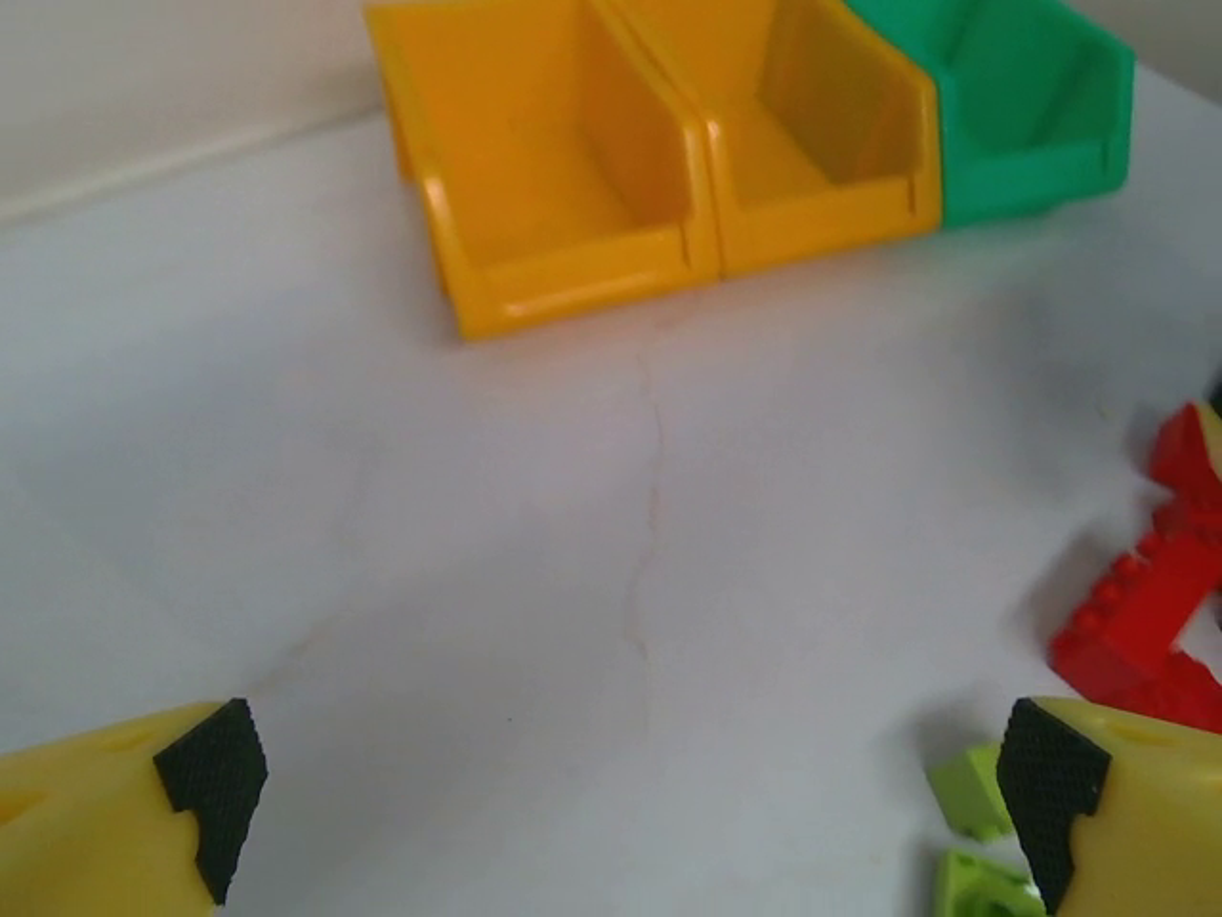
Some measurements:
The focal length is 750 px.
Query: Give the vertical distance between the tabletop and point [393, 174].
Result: Approximately 0.000 metres
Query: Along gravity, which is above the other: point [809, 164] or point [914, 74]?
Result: Point [914, 74]
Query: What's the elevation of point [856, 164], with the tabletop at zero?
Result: Approximately 0.026 metres
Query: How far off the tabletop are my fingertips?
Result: Approximately 0.162 metres
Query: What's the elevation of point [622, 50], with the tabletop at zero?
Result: Approximately 0.078 metres
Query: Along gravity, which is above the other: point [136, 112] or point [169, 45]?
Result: Point [169, 45]
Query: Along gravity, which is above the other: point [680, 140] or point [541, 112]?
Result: Point [680, 140]
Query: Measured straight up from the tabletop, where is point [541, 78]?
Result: Approximately 0.038 metres
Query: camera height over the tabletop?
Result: Approximately 0.259 metres
